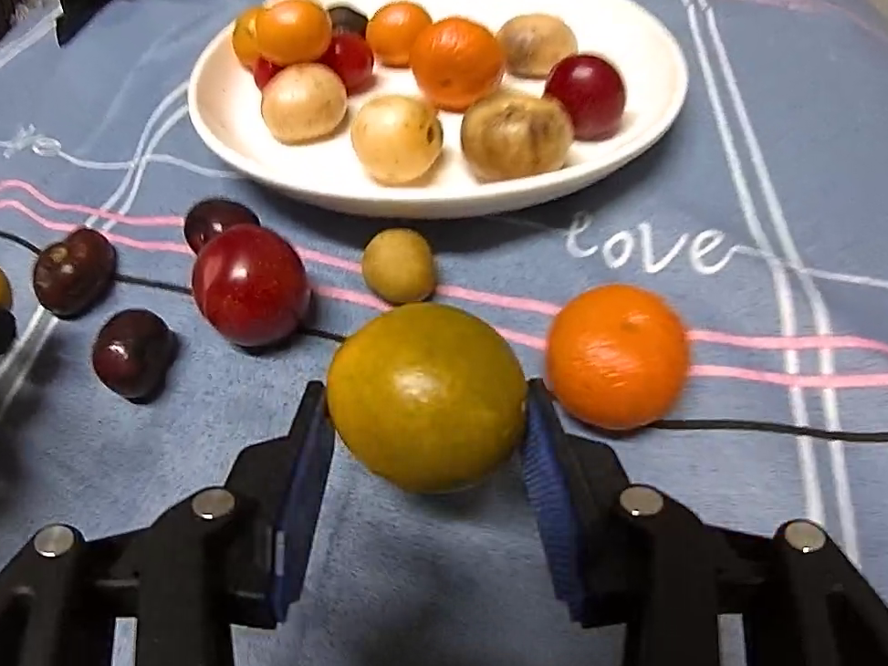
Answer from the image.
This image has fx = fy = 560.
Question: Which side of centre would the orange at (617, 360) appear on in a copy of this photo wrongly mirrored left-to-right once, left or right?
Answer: left

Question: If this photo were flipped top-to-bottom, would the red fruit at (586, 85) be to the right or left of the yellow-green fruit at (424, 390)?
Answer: right

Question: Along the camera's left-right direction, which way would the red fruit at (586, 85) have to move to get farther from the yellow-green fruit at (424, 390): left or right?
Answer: right

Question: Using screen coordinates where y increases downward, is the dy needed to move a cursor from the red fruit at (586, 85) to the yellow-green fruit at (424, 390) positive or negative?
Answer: positive

